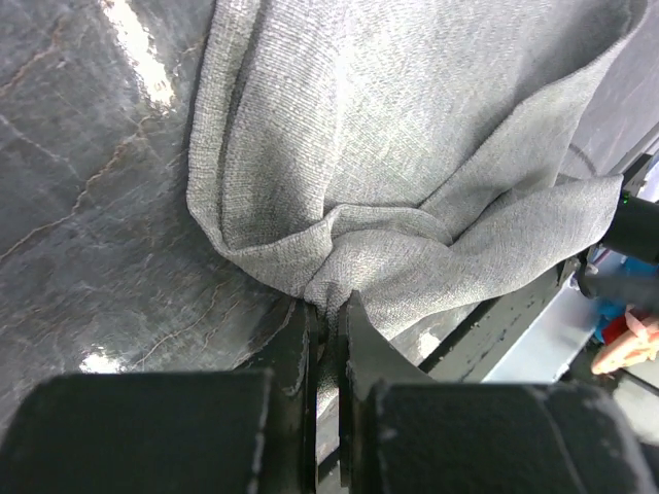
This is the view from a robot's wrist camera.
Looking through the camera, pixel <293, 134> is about 116mm away.
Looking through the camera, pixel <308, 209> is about 130mm away.
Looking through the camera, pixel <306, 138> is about 118mm away.
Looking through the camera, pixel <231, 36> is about 99mm away.
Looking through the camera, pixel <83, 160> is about 90mm away.
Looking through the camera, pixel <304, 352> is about 89mm away.
